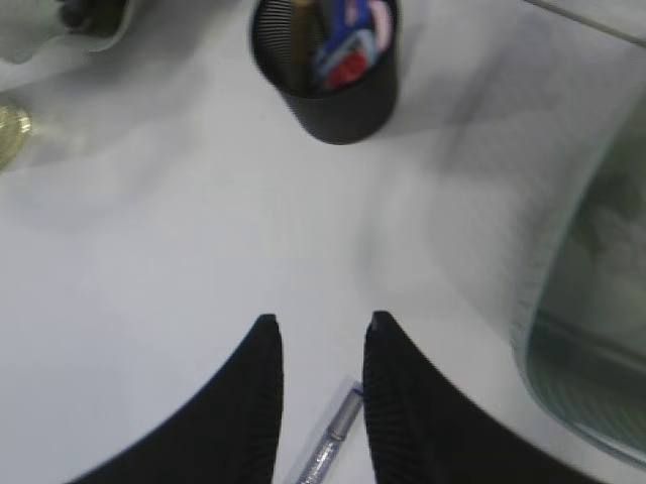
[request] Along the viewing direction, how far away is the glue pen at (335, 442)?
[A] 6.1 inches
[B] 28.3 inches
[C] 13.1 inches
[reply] C
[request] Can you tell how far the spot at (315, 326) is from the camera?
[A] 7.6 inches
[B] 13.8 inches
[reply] B
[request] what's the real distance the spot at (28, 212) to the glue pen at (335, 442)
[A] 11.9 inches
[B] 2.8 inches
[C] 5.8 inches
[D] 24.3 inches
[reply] A
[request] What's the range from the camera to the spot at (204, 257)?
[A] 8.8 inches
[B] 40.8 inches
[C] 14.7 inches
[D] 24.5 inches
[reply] C
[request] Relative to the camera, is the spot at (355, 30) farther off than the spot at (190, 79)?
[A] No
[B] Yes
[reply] A
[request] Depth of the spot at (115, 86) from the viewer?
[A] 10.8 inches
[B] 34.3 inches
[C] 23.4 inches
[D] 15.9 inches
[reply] D
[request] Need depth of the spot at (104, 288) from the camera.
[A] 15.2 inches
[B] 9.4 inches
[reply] A
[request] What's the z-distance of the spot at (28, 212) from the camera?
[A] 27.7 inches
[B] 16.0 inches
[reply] B
